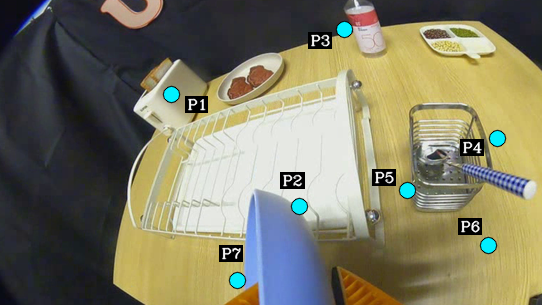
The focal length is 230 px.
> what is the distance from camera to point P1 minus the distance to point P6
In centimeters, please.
around 41.4 cm
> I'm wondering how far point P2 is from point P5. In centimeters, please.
around 14.2 cm
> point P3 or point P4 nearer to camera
point P4
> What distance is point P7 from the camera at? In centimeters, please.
around 28.5 cm
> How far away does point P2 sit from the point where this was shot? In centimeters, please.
around 30.2 cm
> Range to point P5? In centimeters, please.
around 24.0 cm
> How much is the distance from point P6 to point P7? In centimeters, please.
around 32.8 cm
